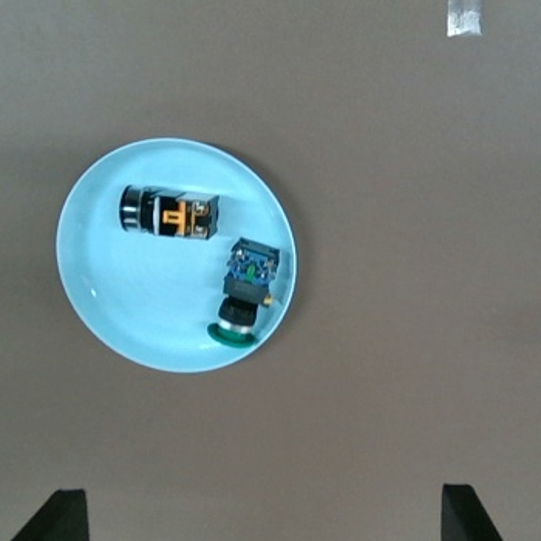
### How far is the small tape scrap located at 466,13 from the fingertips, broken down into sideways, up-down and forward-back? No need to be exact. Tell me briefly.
Go 12 cm right, 22 cm up and 27 cm forward.

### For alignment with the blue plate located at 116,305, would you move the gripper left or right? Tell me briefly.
Left, no doubt.

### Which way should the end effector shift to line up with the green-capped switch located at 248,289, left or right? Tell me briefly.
My answer: left.

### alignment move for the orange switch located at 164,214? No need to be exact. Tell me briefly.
Move 9 cm left and 8 cm up.

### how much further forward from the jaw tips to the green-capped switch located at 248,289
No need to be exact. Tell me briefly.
Roughly 28 cm.

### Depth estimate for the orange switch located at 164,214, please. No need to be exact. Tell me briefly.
I'd estimate 43 cm.

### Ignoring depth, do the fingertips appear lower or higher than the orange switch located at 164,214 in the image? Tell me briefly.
The fingertips are lower in the image.

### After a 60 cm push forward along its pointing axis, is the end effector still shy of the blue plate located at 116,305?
No.

